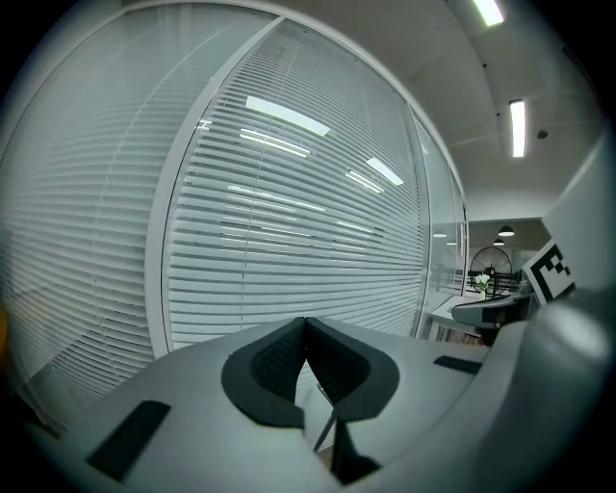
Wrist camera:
**Question:** How far into the scene is pixel [299, 163], counting from the camera? (Unit: m)
**Answer:** 0.302

**Question:** Estimate the extra distance from the camera to pixel [332, 128] compared with pixel [223, 215]. (Unit: m)
**Answer:** 0.115

**Question:** Verify: pixel [330, 177] has smaller depth from the camera than pixel [293, 178]. (yes/no)
**Answer:** No.

**Question:** Pick the nearer of pixel [425, 229] and pixel [259, 286].
**Answer:** pixel [259, 286]

**Question:** How far is pixel [425, 229] away from pixel [299, 163]? (Unit: m)
**Answer:** 0.755

